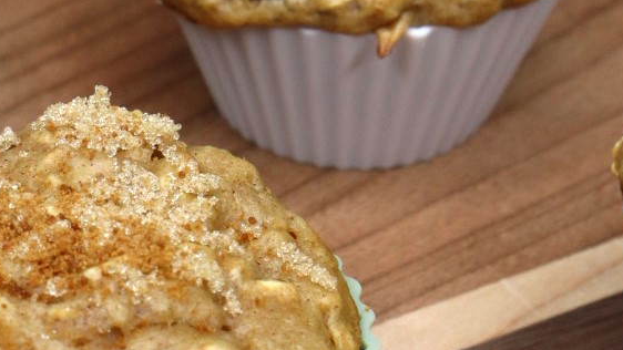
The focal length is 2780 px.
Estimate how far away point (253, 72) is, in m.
0.447
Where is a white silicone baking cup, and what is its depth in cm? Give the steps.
Position in the image: (366, 88)
Opposite edges: (212, 98), (517, 69)
Size in the image = sqrt((517 - 212)^2 + (98 - 69)^2) = 306 px
Actual size ≈ 5.0 cm
Depth = focal length * actual size / size in the image = 2780 * 5.0 / 306 = 45.4 cm
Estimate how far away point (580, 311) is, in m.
0.430
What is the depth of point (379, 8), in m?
0.430
